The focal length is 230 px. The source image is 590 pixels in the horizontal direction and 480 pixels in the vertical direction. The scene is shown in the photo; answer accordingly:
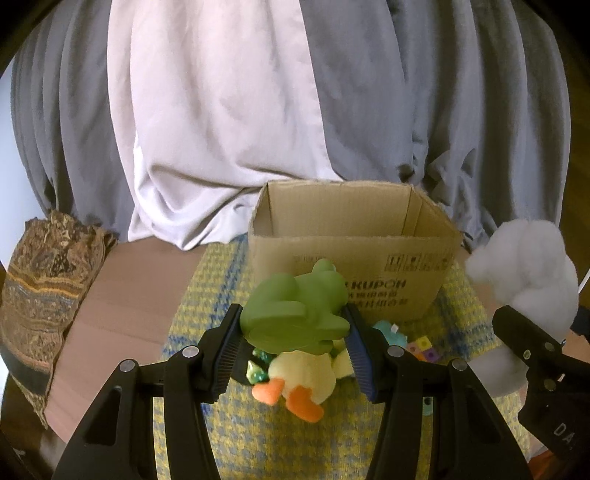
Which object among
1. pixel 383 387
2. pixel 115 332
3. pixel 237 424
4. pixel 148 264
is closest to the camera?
pixel 383 387

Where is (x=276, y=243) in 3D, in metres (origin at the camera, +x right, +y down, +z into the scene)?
(-0.015, -0.006, 0.207)

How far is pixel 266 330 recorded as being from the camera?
0.318 ft

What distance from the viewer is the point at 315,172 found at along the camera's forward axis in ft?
1.61

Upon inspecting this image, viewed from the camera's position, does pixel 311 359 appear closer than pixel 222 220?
Yes

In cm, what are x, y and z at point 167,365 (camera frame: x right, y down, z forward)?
(-4.4, 4.1, 6.4)

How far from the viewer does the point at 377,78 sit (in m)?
0.30

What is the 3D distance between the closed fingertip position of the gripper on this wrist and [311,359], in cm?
10.2

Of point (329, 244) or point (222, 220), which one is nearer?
point (329, 244)

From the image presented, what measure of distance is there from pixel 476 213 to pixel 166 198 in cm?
70.6

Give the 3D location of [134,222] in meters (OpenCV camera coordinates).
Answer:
(-0.424, -0.074, 0.498)

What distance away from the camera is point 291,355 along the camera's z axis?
20.8 cm

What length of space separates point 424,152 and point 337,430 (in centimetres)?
52.1

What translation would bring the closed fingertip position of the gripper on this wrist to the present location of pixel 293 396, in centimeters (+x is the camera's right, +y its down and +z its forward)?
(0.1, 9.3, 4.1)

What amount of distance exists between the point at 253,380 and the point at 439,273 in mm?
239

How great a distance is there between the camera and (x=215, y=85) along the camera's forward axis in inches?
12.92

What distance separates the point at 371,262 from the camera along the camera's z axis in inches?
8.48

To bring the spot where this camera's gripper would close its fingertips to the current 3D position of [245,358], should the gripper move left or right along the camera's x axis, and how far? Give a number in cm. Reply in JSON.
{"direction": "left", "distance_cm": 4.8}

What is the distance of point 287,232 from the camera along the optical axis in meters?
0.37

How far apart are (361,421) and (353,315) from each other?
0.623 ft

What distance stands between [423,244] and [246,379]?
0.747 ft

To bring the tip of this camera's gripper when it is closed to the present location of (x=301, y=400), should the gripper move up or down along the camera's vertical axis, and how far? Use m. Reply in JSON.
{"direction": "down", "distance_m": 0.095}

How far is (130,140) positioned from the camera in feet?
1.25

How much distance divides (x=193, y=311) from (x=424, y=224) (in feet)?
1.23

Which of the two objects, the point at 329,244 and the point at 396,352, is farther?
the point at 329,244

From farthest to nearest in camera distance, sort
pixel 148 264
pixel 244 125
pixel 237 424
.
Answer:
pixel 148 264 > pixel 244 125 > pixel 237 424

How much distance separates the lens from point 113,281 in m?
0.39
